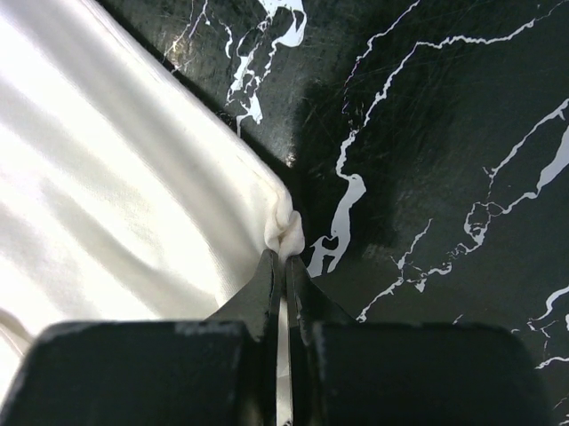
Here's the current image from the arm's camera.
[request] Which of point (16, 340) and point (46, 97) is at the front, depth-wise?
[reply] For point (16, 340) versus point (46, 97), closer to the camera is point (46, 97).
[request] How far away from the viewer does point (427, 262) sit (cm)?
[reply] In camera coordinates, point (427, 262) has a depth of 14.1 centimetres.
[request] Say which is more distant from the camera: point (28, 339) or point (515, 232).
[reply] Of point (28, 339) and point (515, 232), the more distant from the viewpoint is point (28, 339).
